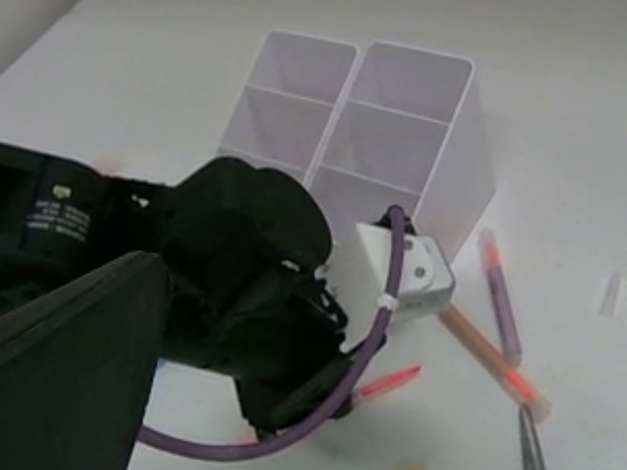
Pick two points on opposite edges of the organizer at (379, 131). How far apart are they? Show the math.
Real size: about 21.3 cm
Edges: (230, 121), (488, 159)
Size in pixels = sqrt((488 - 230)^2 + (159 - 121)^2) = 261 px
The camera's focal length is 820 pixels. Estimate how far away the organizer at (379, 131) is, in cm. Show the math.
Depth = focal length * real size / size in pixels = 820 * 21.3 / 261 = 66.9 cm
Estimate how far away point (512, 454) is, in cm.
52.3
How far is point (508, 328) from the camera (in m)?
0.581
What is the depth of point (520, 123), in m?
0.733
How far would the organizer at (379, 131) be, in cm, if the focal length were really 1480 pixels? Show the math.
Depth = focal length * real size / size in pixels = 1480 * 21.3 / 261 = 120.8 cm
